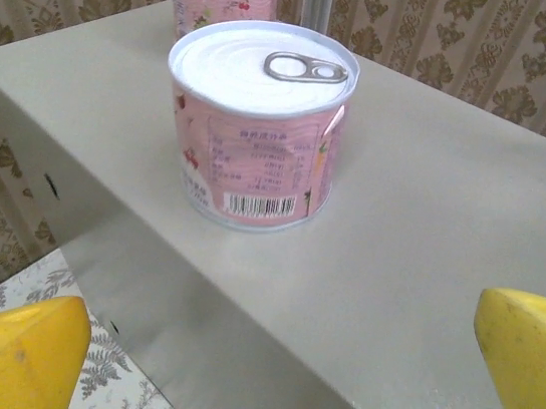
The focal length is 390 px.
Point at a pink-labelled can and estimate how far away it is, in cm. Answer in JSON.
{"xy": [263, 88], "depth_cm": 14.3}
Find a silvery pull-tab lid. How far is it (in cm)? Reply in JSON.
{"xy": [318, 70], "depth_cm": 15.6}
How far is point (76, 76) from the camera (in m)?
0.245
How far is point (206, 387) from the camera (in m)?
0.250
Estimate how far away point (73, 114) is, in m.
0.217
